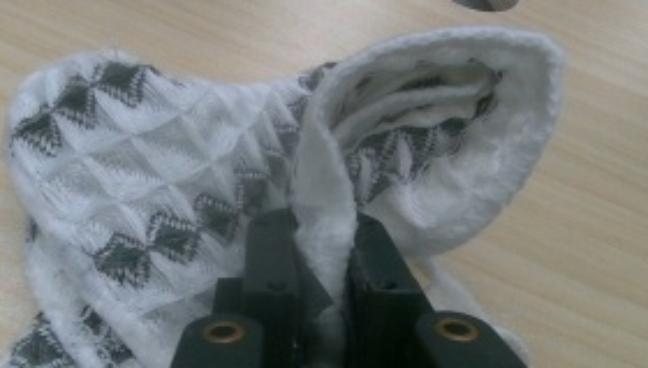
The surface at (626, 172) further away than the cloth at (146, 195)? Yes
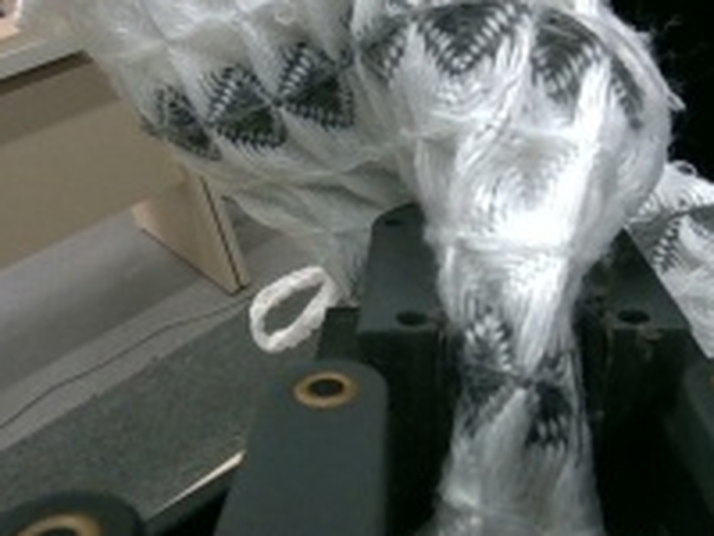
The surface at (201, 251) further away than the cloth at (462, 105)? Yes
